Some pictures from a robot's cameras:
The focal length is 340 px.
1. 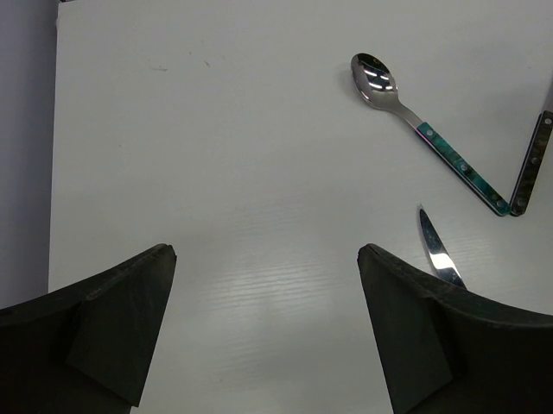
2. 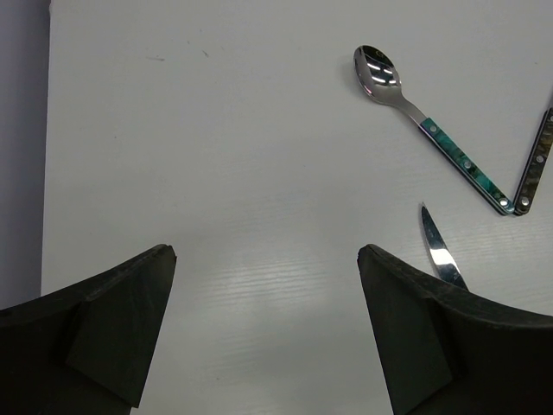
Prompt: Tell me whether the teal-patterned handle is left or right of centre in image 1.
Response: Right

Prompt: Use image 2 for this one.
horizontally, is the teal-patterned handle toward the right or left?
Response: Right

